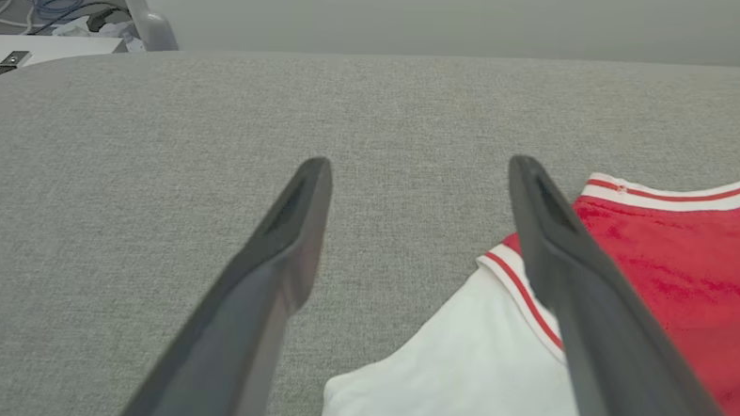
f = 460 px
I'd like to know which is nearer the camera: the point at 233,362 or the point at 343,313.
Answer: The point at 233,362
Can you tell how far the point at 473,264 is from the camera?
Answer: 238 millimeters
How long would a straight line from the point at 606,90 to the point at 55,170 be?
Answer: 386 millimeters
